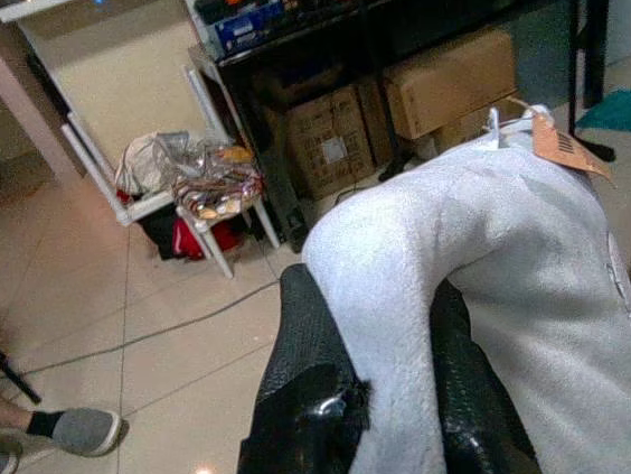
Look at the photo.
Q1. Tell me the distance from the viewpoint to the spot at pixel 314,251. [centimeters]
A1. 7.4 centimetres

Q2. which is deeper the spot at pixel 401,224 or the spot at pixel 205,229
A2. the spot at pixel 205,229

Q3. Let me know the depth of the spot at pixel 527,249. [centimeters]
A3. 10.1 centimetres

